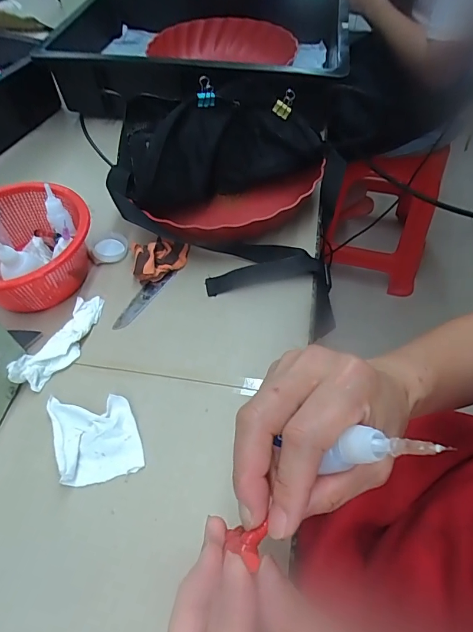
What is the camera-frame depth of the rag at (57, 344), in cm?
39.6
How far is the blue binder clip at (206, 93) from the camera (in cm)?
45.0
